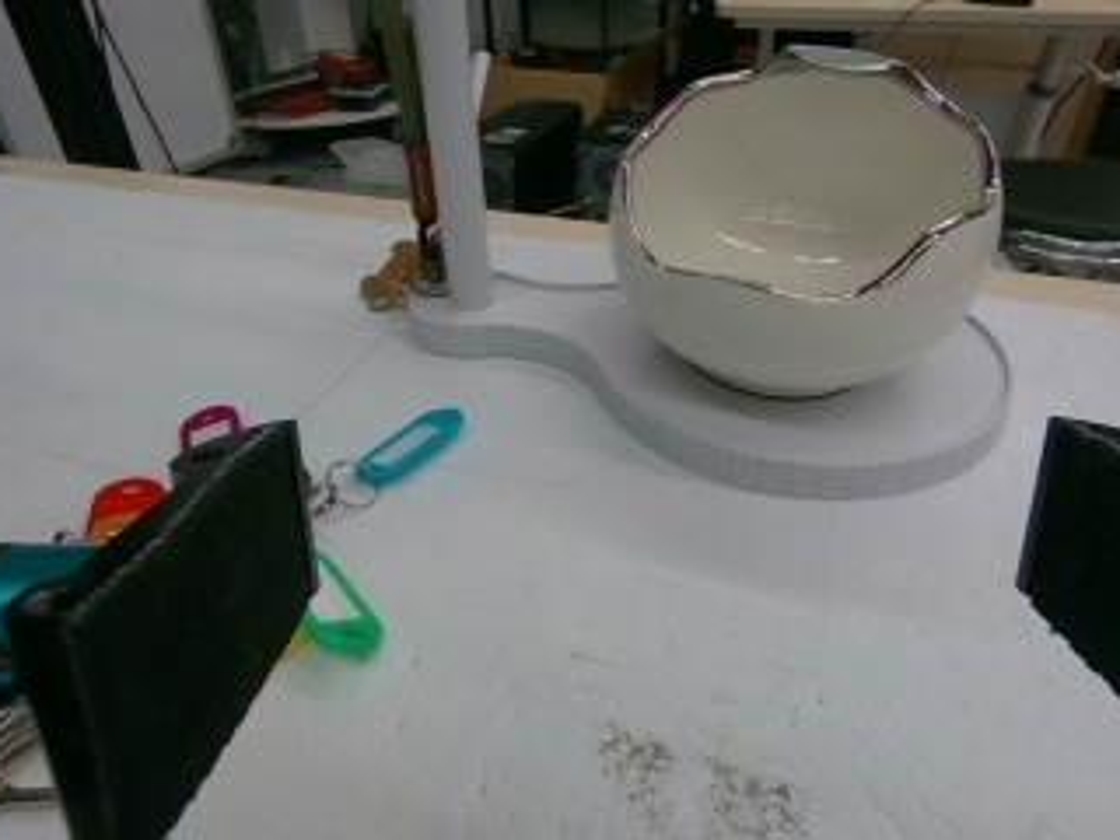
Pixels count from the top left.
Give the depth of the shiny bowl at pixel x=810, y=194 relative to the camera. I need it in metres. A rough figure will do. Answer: 0.31
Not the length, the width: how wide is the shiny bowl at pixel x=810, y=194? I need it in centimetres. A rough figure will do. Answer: 13
